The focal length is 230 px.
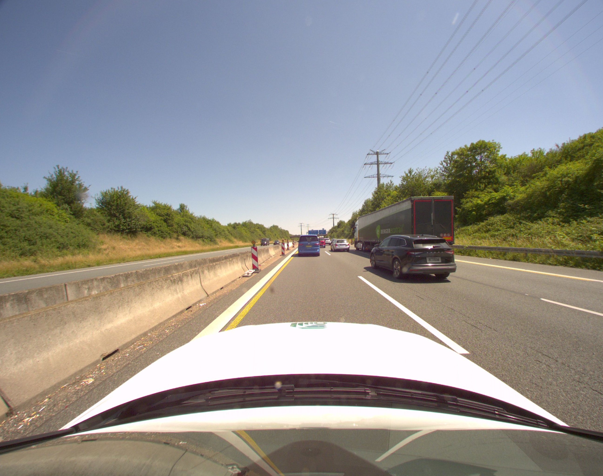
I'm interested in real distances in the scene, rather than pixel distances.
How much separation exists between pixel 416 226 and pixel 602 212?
11503 mm

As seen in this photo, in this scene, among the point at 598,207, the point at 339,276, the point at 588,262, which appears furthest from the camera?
the point at 598,207

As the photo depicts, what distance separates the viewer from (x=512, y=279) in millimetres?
7657

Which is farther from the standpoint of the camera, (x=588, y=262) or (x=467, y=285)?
(x=588, y=262)

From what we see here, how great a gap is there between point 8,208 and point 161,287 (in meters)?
29.4

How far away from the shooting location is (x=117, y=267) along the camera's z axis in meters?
19.4

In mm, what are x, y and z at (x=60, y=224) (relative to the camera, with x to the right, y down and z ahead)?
(-26084, -1274, 23997)

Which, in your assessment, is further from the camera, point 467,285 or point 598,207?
point 598,207

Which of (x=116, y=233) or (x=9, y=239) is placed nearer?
(x=9, y=239)

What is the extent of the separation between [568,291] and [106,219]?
44258mm

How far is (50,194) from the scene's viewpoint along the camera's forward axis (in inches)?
1053

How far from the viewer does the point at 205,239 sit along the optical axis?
180 feet

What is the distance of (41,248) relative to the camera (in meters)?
20.4

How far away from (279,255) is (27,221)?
24115 mm

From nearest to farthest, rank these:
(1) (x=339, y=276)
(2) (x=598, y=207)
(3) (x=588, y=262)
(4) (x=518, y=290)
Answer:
(4) (x=518, y=290) → (1) (x=339, y=276) → (3) (x=588, y=262) → (2) (x=598, y=207)

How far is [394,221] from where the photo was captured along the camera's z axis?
52.6 feet

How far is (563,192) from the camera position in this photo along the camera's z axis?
1704 centimetres

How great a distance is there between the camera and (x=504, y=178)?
25580mm

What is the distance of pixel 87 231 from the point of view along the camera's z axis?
26629 mm

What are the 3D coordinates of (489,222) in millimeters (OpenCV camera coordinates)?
(17304, -1360, 21300)

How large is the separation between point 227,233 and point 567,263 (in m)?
73.4

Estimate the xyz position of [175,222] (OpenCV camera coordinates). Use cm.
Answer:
(-2746, -297, 4740)

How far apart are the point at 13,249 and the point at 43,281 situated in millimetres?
11909
